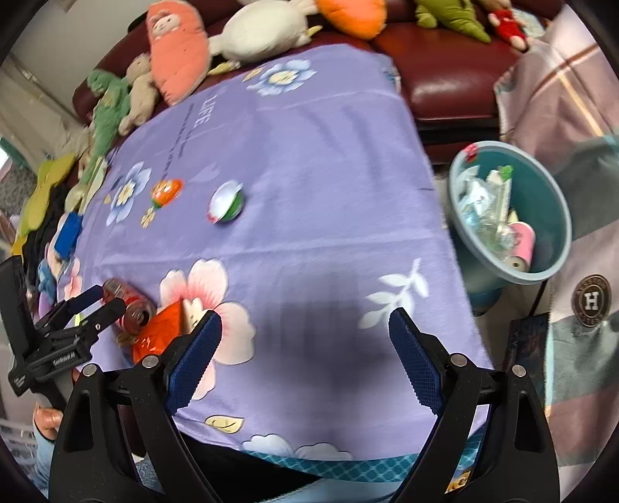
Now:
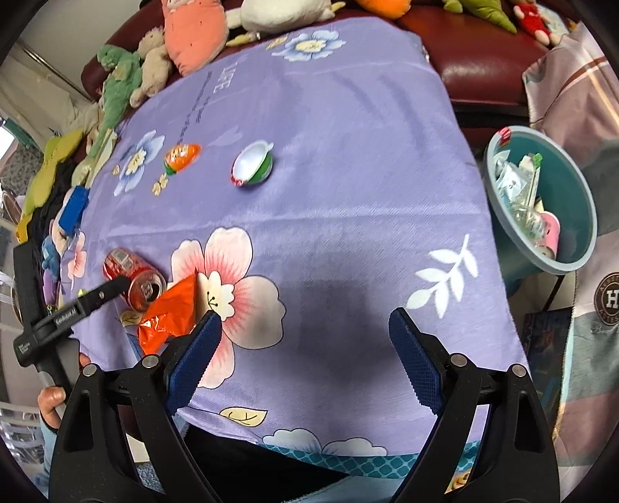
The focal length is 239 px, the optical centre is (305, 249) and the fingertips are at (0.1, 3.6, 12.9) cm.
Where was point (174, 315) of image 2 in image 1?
[163, 336]
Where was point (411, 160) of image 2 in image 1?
[366, 191]
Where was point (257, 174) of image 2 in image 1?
[228, 213]
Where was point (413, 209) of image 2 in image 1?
[366, 238]
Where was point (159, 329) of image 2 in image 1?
[150, 348]
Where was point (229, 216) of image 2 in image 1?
[208, 249]
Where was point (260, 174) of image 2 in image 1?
[232, 212]
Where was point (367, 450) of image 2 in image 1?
[334, 454]
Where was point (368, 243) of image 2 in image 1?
[325, 271]
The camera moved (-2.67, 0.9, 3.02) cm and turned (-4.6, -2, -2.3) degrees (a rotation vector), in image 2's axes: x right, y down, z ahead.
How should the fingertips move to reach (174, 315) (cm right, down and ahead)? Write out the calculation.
In image 1: (163, 336)
Lens distortion: too large to triangulate
Depth ≈ 19.1 cm
Right of the camera ≈ -12.1 cm
Down from the camera ≈ 6.1 cm
Offset = (right, down, depth) − fingertips = (-12.1, 6.1, 19.1) − (0.1, 3.6, 12.9) = (-12.2, 2.5, 6.2) cm
Between the fingers? no
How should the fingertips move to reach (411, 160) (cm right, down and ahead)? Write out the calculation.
In image 1: (366, 191)
Lens distortion: too large to triangulate
Depth ≈ 20.1 cm
Right of the camera ≈ 10.1 cm
Down from the camera ≈ -8.5 cm
Offset = (right, down, depth) − fingertips = (10.1, -8.5, 20.1) − (0.1, 3.6, 12.9) = (10.0, -12.1, 7.2) cm
Between the fingers? no
